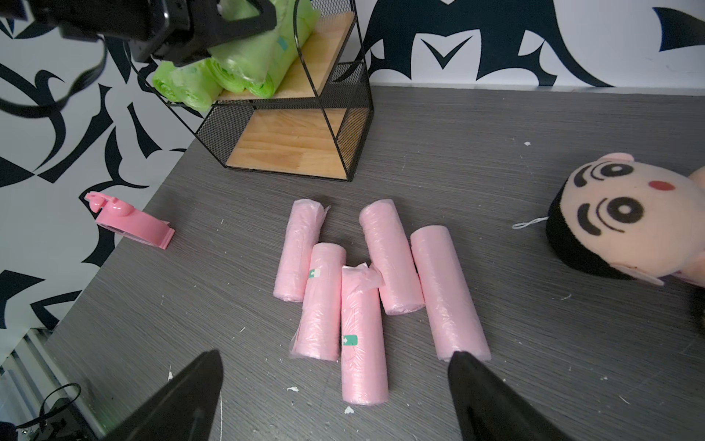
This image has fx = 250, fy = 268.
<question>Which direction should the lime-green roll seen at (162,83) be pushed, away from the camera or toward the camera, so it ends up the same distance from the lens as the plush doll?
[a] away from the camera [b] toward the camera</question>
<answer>b</answer>
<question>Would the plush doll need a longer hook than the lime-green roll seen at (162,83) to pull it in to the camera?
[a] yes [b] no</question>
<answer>b</answer>
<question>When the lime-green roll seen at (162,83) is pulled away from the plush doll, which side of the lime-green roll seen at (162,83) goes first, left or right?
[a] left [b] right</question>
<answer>a</answer>
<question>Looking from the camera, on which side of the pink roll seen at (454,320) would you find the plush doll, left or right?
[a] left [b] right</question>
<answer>b</answer>
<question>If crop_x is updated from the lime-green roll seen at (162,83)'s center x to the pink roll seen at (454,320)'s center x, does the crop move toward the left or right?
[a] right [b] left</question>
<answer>a</answer>
